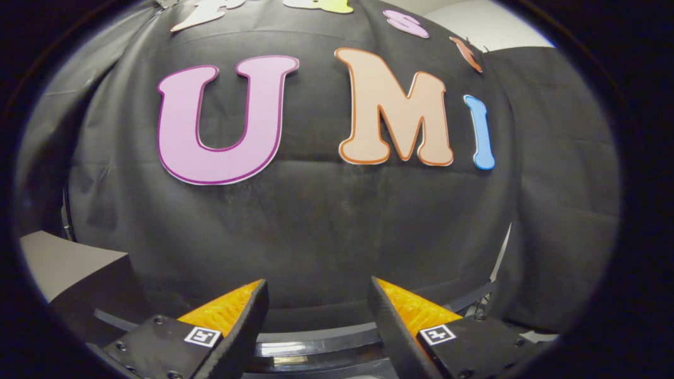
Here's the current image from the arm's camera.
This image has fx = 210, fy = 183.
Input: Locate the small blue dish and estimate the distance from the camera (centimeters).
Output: I'd need a view that shows the small blue dish, and this one doesn't.
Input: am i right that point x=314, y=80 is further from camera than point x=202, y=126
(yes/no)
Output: Yes.
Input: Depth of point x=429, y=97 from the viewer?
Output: That's 44.9cm.
